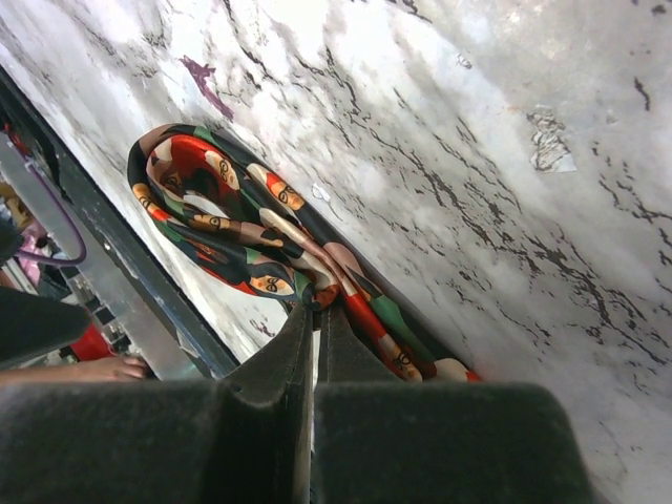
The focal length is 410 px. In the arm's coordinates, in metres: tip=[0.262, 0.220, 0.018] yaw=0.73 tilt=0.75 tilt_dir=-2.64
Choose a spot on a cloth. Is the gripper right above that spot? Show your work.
Cloth: pixel (257, 238)
Where the gripper would land: (334, 298)
Gap right in the picture ≈ -0.021 m
Gap up in the picture ≈ 0.026 m
Picture right, in the arm's axes = (cos(yaw), sin(yaw)) = (cos(0.73), sin(0.73)) = (0.745, 0.667)
Picture up, in the arm's axes = (-sin(yaw), cos(yaw)) = (-0.667, 0.745)
Move = gap right · picture right + gap up · picture up = -0.021 · (0.745, 0.667) + 0.026 · (-0.667, 0.745) = (-0.033, 0.005) m
Goal = tip + move = (0.262, 0.220) + (-0.033, 0.005) = (0.229, 0.225) m
Length of the move = √((-0.033)² + 0.005²) = 0.033 m
Lined up (within 0.02 m)? 0.033 ≥ 0.02, so no
